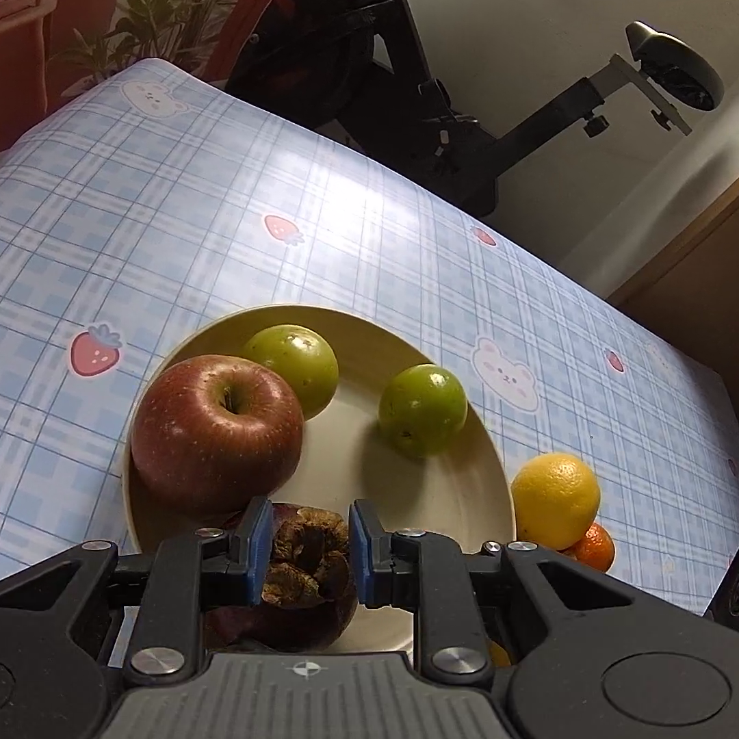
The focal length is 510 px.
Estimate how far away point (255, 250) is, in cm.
30.6
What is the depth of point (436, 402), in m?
0.242
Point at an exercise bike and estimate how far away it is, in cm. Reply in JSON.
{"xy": [308, 66], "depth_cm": 96.3}
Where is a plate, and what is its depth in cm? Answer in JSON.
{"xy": [456, 495], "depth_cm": 26.5}
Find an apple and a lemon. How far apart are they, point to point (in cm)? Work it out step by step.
Apple: at (217, 430), depth ~ 16.6 cm
Lemon: at (555, 488), depth ~ 24.4 cm
Offset across the image ~ 16.5 cm
Depth offset = 24.4 - 16.6 = 7.8 cm
Distance = sqrt(offset across the image**2 + depth offset**2) = sqrt(16.5**2 + 7.8**2) = 18.3 cm
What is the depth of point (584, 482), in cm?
24.5
